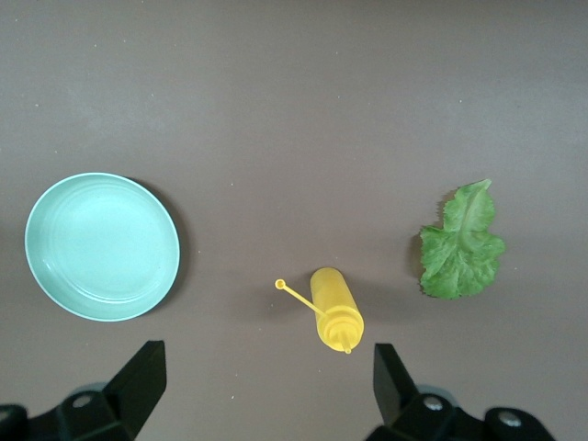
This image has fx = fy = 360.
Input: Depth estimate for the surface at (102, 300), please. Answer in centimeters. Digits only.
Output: 48.4
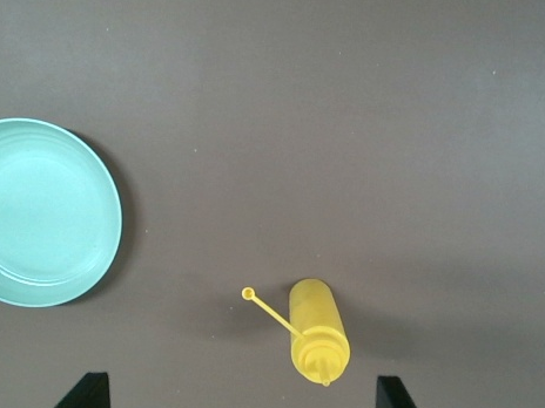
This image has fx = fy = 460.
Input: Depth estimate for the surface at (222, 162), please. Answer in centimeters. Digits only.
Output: 48.1
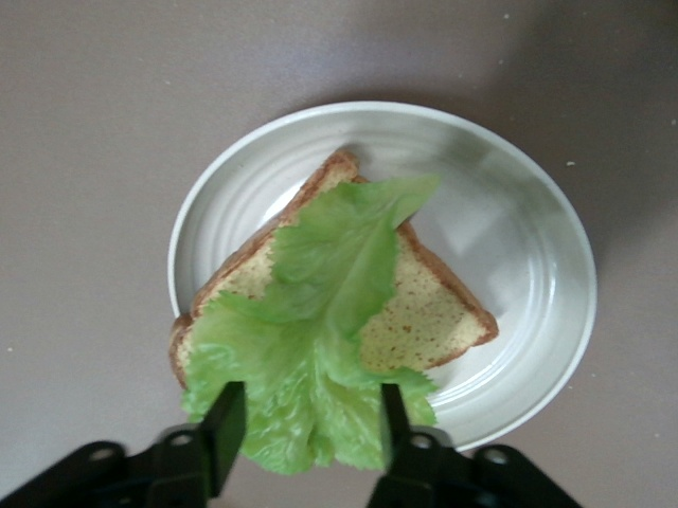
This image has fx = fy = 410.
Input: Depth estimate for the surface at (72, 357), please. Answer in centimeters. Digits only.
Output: 28.4
